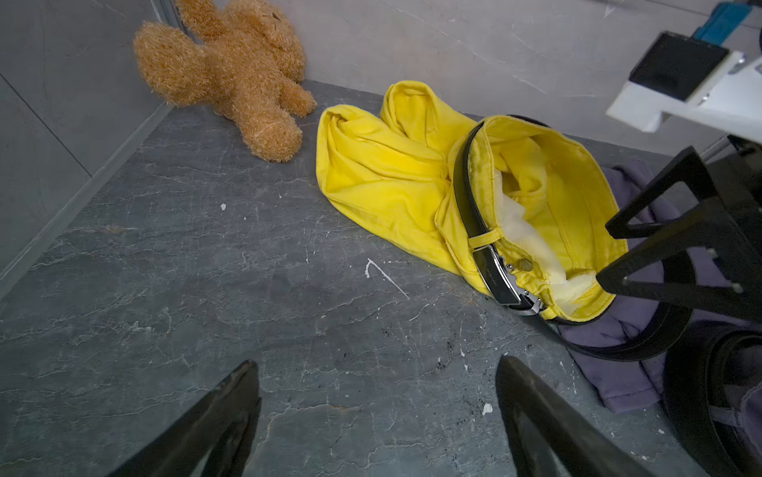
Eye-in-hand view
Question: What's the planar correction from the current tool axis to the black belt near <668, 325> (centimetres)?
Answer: 32.9 cm to the right and 14.3 cm down.

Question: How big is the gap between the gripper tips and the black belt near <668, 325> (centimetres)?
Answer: About 39.3 cm.

